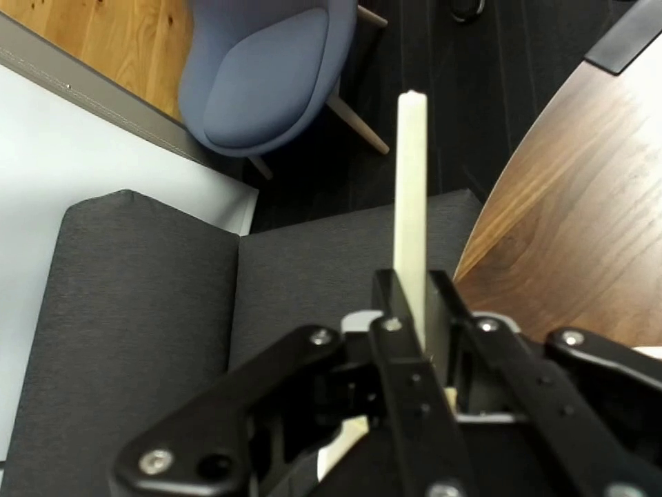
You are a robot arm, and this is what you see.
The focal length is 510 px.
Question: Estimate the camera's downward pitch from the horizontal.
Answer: approximately 51°

